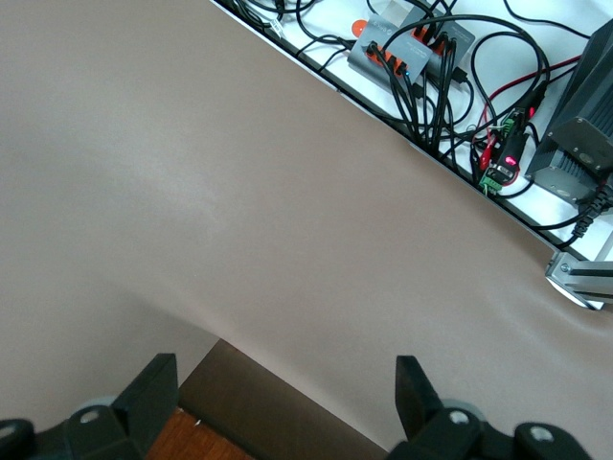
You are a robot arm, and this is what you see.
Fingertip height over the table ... 312 millimetres.
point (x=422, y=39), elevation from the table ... 29 millimetres.
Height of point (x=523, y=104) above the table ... 19 millimetres.
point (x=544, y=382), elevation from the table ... 0 millimetres.
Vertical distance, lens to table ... 481 millimetres.
